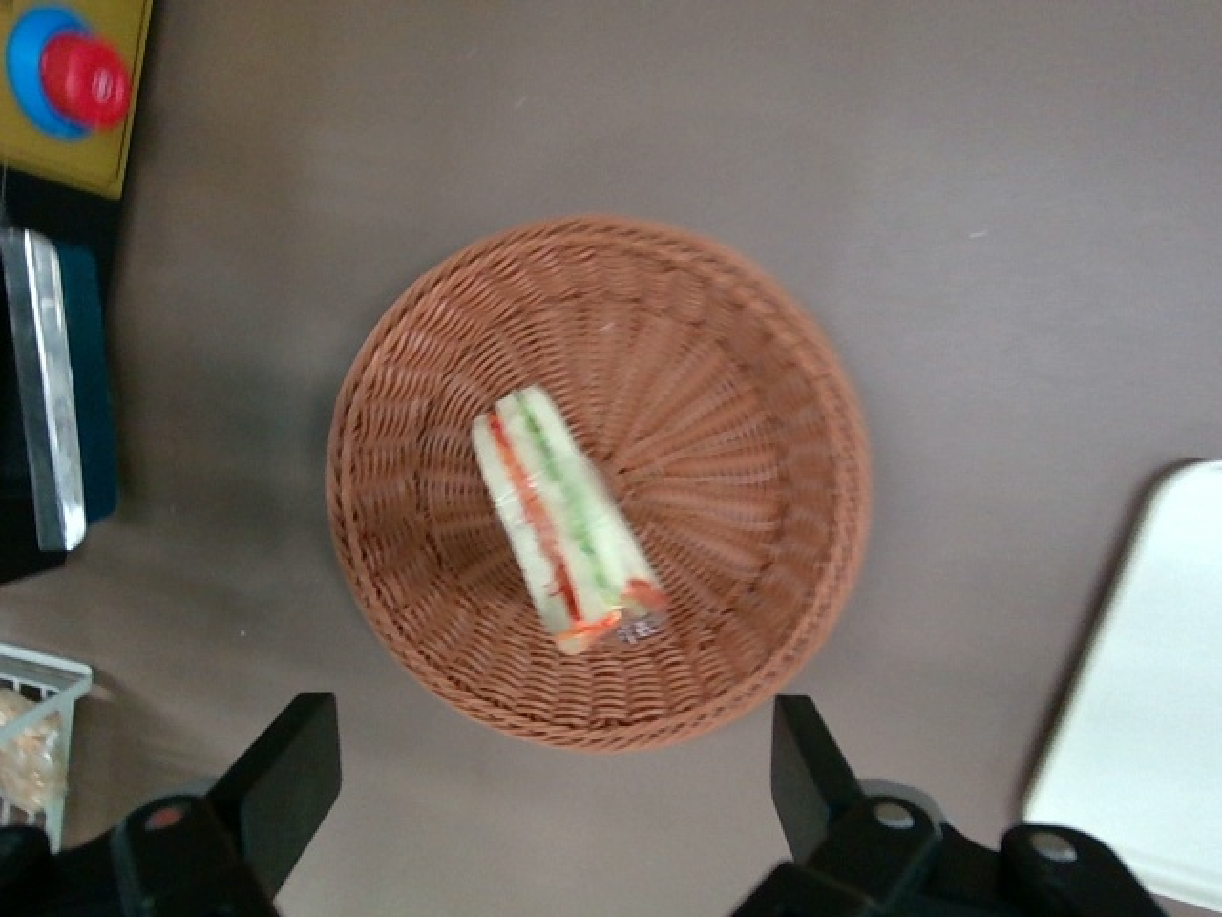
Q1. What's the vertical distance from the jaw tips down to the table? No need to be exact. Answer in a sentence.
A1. I'd estimate 0.29 m.

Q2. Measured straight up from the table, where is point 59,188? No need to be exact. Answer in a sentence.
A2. It's 0.06 m up.

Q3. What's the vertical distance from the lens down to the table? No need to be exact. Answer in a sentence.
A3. The camera is at 0.44 m.

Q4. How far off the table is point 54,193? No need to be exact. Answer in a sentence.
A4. Its height is 0.07 m.

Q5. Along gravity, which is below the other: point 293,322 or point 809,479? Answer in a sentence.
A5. It's point 293,322.

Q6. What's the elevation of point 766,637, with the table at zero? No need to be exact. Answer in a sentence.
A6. It's 0.04 m up.

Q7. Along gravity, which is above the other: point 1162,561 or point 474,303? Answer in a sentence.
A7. Point 474,303 is higher.

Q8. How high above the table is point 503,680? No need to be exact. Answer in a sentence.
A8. Its height is 0.04 m.

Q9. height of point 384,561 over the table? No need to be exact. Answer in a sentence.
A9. It's 0.04 m up.

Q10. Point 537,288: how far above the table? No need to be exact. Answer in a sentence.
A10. It's 0.02 m up.

